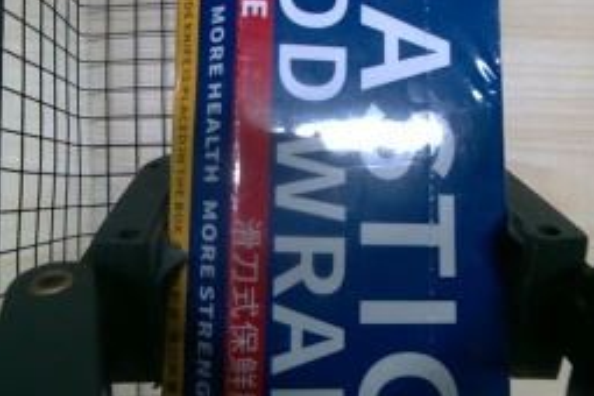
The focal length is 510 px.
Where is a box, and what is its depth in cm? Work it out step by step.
Location: (338, 220)
Endpoints: (173, 154), (501, 154)
Apparent span = 501 − 173 = 328 px
Real span ≈ 5.1 cm
Distance from the camera = focal length × real span ÷ apparent span = 510 × 5.1 ÷ 328 = 7.9 cm
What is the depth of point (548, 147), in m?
0.24
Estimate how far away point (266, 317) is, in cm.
7.3
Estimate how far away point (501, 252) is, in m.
0.08
